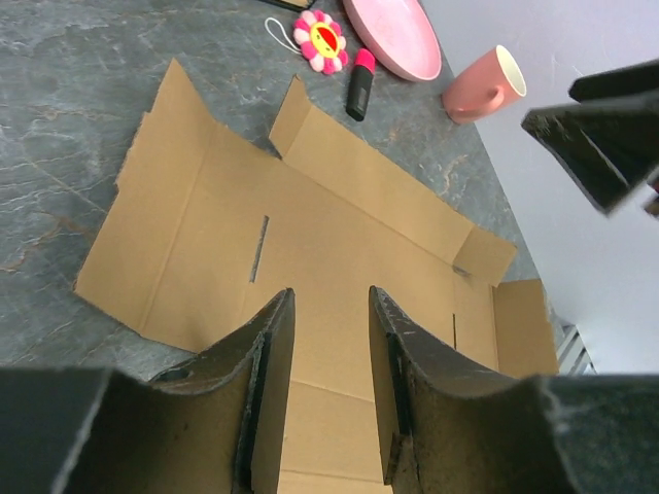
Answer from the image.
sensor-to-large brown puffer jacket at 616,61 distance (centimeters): Large brown puffer jacket not found.
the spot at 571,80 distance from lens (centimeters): 62.0
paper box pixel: 309,237
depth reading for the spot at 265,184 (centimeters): 33.8
